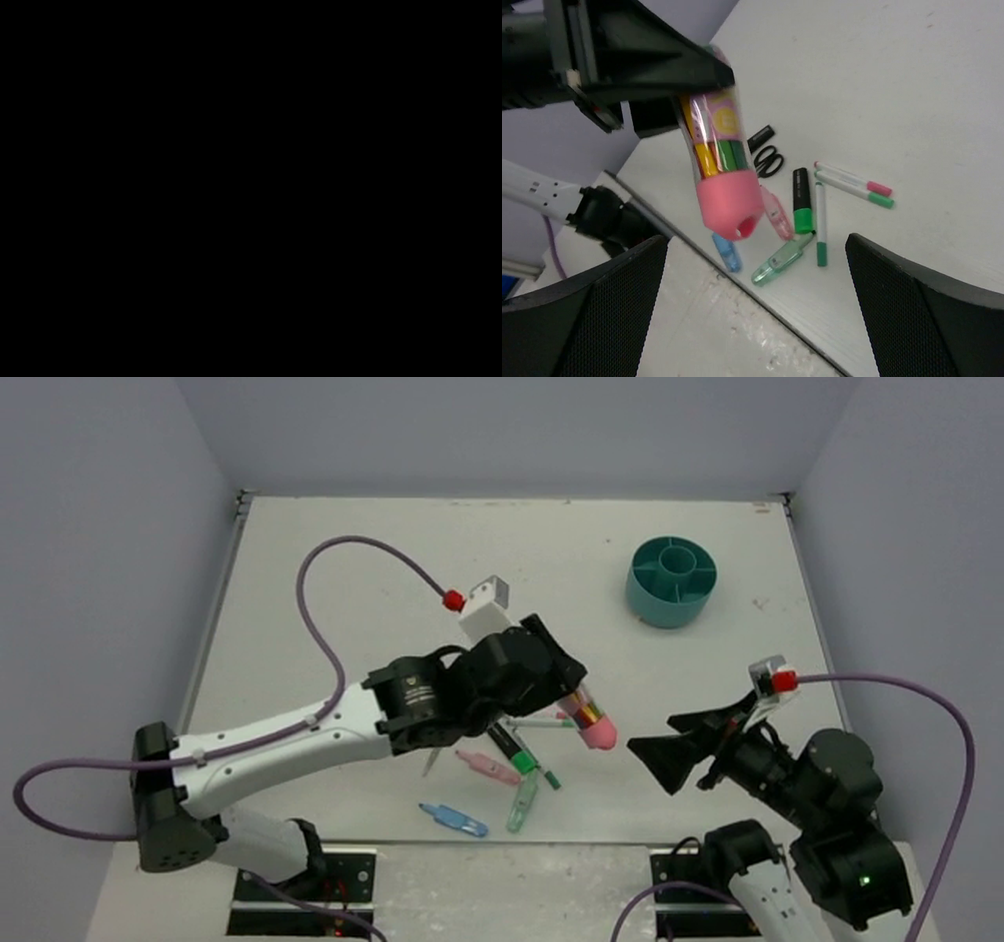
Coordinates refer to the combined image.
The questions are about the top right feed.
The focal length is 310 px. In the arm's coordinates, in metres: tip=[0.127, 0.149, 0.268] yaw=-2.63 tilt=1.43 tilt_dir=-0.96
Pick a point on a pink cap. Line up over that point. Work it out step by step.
Pink cap: at (729, 201)
Going straight down, the gripper lands at: (887, 309)
Gap right in the picture ≈ -0.028 m
Gap up in the picture ≈ 0.030 m
Picture right, in the arm's axes = (cos(yaw), sin(yaw)) = (cos(-2.63), sin(-2.63)) = (-0.872, -0.490)
Picture up, in the arm's axes = (-sin(yaw), cos(yaw)) = (0.490, -0.872)
Move = gap right × picture right + gap up × picture up = -0.028 × (-0.872, -0.490) + 0.030 × (0.490, -0.872) = (0.039, -0.012) m
Goal = tip + move = (0.127, 0.149) + (0.039, -0.012) = (0.166, 0.137) m
Length of the move = √(0.039² + (-0.012)²) = 0.041 m
Lined up before moving (within 0.02 m)? 0.041 ≥ 0.02, so no
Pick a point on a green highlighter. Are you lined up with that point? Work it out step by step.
Green highlighter: at (802, 200)
Going straight down, the gripper lands at: (887, 309)
Gap right in the picture ≈ -0.086 m
Gap up in the picture ≈ 0.156 m
Picture right, in the arm's axes = (cos(yaw), sin(yaw)) = (cos(-2.63), sin(-2.63)) = (-0.872, -0.490)
Picture up, in the arm's axes = (-sin(yaw), cos(yaw)) = (0.490, -0.872)
Move = gap right × picture right + gap up × picture up = -0.086 × (-0.872, -0.490) + 0.156 × (0.490, -0.872) = (0.151, -0.094) m
Goal = tip + move = (0.127, 0.149) + (0.151, -0.094) = (0.278, 0.055) m
Length of the move = √(0.151² + (-0.094)²) = 0.178 m
Lined up (within 0.02 m)? 0.178 ≥ 0.02, so no
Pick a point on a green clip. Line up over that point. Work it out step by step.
Green clip: at (780, 262)
Going straight down, the gripper lands at: (887, 309)
Gap right in the picture ≈ -0.125 m
Gap up in the picture ≈ 0.073 m
Picture right, in the arm's axes = (cos(yaw), sin(yaw)) = (cos(-2.63), sin(-2.63)) = (-0.872, -0.490)
Picture up, in the arm's axes = (-sin(yaw), cos(yaw)) = (0.490, -0.872)
Move = gap right × picture right + gap up × picture up = -0.125 × (-0.872, -0.490) + 0.073 × (0.490, -0.872) = (0.145, -0.002) m
Goal = tip + move = (0.127, 0.149) + (0.145, -0.002) = (0.272, 0.147) m
Length of the move = √(0.145² + (-0.002)²) = 0.145 m
Lined up before moving (within 0.02 m)? 0.145 ≥ 0.02, so no
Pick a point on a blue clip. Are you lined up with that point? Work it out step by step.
Blue clip: at (727, 253)
Going straight down, the gripper lands at: (887, 309)
Gap right in the picture ≈ -0.216 m
Gap up in the picture ≈ 0.101 m
Picture right, in the arm's axes = (cos(yaw), sin(yaw)) = (cos(-2.63), sin(-2.63)) = (-0.872, -0.490)
Picture up, in the arm's axes = (-sin(yaw), cos(yaw)) = (0.490, -0.872)
Move = gap right × picture right + gap up × picture up = -0.216 × (-0.872, -0.490) + 0.101 × (0.490, -0.872) = (0.238, 0.018) m
Goal = tip + move = (0.127, 0.149) + (0.238, 0.018) = (0.365, 0.167) m
Length of the move = √(0.238² + 0.018²) = 0.239 m
Lined up (within 0.02 m)? 0.239 ≥ 0.02, so no
